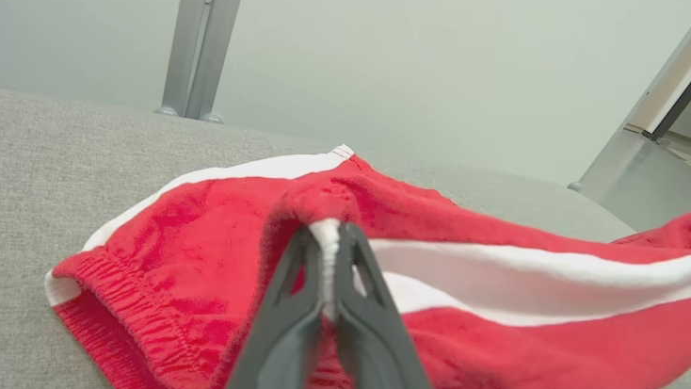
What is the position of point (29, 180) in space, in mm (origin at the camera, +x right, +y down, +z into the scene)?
(-182, -8, 251)

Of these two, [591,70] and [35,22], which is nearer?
[35,22]

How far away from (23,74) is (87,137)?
1.270 ft

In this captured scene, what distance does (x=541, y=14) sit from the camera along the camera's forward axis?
2.842 ft

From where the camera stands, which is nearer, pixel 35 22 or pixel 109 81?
pixel 35 22

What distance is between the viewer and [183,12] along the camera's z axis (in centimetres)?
62.7

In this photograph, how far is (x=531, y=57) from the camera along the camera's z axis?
2.996 ft

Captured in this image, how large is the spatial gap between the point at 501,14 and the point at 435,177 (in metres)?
0.471

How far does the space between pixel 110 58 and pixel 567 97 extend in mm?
892

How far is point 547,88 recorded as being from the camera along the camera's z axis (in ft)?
3.207

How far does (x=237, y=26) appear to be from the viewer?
667 mm

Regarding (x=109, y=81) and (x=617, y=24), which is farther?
(x=617, y=24)

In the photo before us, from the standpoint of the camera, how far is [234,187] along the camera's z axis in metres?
0.305

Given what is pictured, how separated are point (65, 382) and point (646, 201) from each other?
10.746ft

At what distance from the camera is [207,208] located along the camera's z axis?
0.914 feet

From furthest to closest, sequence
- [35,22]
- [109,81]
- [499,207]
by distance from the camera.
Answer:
[109,81] > [35,22] > [499,207]

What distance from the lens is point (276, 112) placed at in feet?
2.517

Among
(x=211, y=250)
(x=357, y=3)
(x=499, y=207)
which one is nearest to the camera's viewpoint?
(x=211, y=250)

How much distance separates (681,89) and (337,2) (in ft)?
15.169

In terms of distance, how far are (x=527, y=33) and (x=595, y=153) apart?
0.437m

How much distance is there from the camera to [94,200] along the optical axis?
0.258 meters

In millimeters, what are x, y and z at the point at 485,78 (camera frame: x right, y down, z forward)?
(263, -219, 898)

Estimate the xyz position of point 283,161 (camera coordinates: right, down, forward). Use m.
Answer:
(-0.050, -0.027, 0.372)
